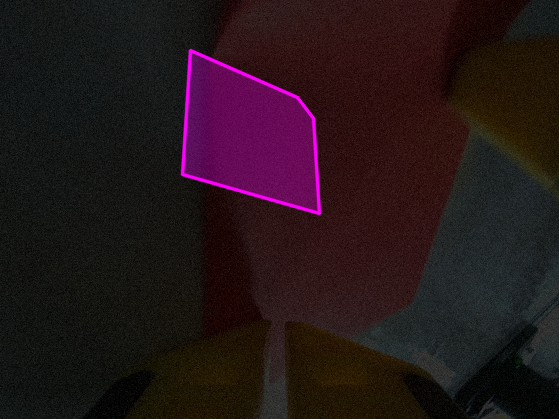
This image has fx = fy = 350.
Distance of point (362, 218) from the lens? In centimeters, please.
9.8 cm
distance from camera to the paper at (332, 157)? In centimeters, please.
8.0 cm
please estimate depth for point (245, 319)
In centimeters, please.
8.6 cm
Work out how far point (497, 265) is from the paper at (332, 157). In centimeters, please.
19.1 cm
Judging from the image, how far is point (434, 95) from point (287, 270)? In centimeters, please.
6.3 cm
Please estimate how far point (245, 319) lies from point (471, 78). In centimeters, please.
8.5 cm
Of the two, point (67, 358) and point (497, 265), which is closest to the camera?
point (67, 358)
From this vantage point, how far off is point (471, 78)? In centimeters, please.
8.8 cm
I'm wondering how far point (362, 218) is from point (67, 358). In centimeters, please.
7.7 cm
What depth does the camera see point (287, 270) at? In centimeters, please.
8.7 cm
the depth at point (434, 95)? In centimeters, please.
9.4 cm
